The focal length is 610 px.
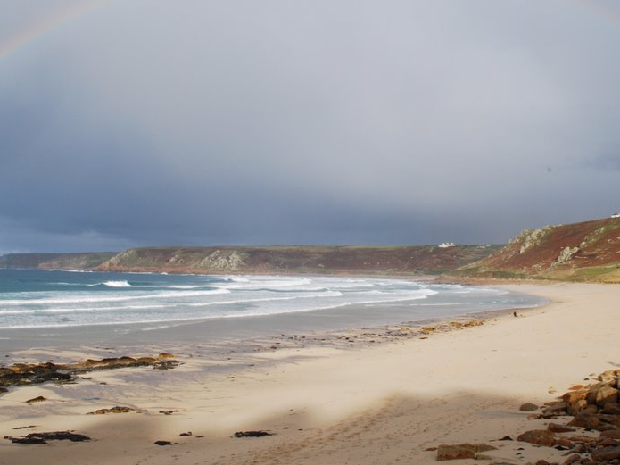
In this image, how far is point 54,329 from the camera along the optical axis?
31.2 meters

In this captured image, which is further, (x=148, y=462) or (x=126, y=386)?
(x=126, y=386)

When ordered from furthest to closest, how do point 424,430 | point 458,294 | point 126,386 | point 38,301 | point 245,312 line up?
point 458,294 → point 38,301 → point 245,312 → point 126,386 → point 424,430

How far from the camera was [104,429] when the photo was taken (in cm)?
1235

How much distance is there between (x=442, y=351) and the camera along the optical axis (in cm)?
2242

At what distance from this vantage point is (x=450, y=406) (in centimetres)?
1302

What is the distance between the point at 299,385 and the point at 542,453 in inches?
355

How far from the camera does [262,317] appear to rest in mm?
39007

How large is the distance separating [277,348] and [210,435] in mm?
13130

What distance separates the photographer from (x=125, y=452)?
35.2 ft

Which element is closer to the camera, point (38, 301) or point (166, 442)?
point (166, 442)

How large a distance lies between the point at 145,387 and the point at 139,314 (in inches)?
957

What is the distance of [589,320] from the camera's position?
1122 inches

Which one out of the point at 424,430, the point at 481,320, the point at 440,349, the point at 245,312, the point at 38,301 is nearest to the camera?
the point at 424,430

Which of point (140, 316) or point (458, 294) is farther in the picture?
point (458, 294)

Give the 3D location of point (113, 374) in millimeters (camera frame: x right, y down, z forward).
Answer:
(-6012, 4344, 18802)

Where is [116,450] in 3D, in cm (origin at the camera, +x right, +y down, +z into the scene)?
(-342, 384, 1088)

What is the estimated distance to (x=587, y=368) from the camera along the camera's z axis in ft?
54.1

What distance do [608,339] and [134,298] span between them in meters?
42.9

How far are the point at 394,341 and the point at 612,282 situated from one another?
4658cm

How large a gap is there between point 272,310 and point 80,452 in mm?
34016

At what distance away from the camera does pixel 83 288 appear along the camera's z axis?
80446mm

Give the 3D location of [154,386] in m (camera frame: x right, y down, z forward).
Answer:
(-4.31, 4.27, 17.06)
